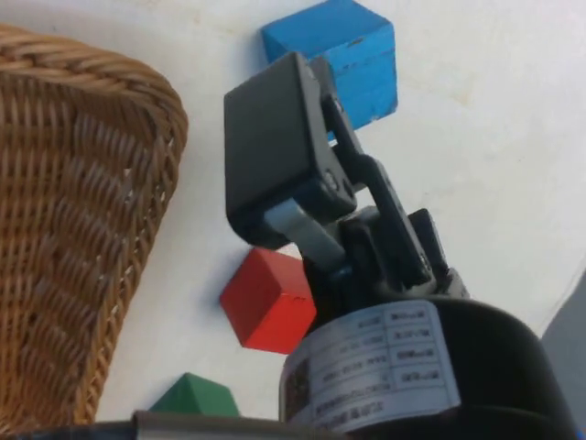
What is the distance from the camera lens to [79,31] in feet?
0.833

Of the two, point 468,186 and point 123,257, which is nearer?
point 123,257

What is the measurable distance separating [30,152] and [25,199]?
0.086ft

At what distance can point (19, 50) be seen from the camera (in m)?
0.190

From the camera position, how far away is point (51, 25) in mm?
248

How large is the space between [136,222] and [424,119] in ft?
0.703

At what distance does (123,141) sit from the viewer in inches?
9.86

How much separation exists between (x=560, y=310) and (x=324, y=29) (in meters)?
0.501

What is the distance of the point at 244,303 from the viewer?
0.366 m

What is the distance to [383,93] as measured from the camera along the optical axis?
0.287 meters

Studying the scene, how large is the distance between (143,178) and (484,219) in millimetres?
322

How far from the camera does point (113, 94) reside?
8.46 inches

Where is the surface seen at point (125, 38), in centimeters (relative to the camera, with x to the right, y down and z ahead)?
(-8.0, -9.0, 26.4)

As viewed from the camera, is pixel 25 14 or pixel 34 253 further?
pixel 34 253

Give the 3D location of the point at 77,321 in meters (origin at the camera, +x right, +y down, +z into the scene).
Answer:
(-0.114, 0.048, 0.295)

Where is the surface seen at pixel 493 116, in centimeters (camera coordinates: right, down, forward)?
(14.3, -8.2, 40.6)

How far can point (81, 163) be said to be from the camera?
27.3 cm

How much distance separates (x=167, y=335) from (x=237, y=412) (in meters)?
0.094

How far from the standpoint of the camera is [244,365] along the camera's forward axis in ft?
1.467

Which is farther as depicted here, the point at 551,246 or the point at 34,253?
the point at 551,246

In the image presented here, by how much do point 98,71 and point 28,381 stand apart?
21.5 centimetres

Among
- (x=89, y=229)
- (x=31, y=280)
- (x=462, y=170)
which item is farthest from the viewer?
(x=462, y=170)

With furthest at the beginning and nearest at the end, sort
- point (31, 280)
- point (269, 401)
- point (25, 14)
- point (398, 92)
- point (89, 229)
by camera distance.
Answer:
point (269, 401), point (398, 92), point (31, 280), point (89, 229), point (25, 14)
